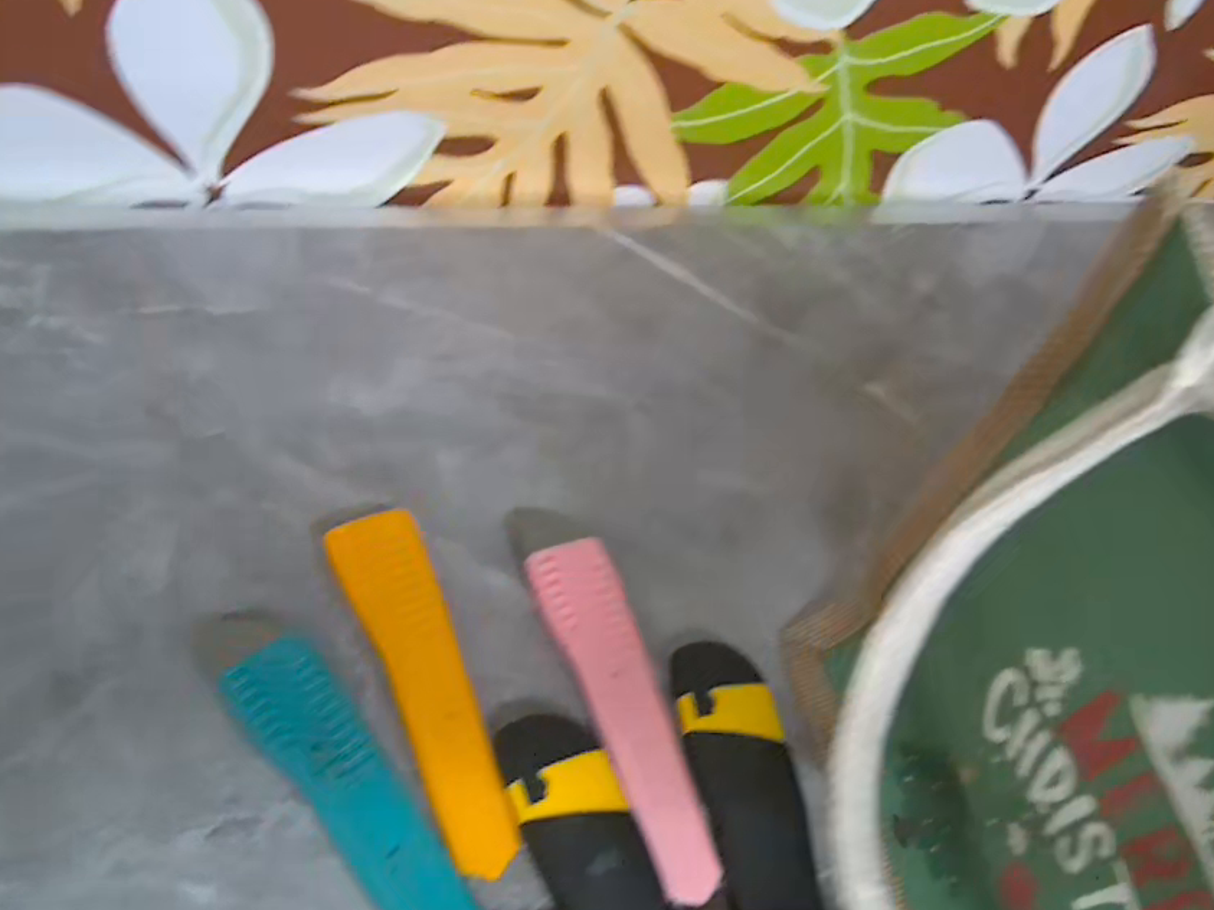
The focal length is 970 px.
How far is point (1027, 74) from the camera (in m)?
0.57
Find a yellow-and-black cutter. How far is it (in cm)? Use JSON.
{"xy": [568, 804], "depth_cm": 34.3}
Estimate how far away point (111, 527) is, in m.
0.37
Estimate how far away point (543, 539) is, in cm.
41.4
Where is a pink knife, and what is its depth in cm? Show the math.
Position in the image: (568, 563)
Endpoints: (544, 511), (710, 897)
Size in the image = sqrt((710 - 544)**2 + (897 - 511)**2) = 420 px
Actual size ~ 16.5 cm
Distance from the camera = focal length * actual size / size in the image = 970 * 16.5 / 420 = 38.1 cm
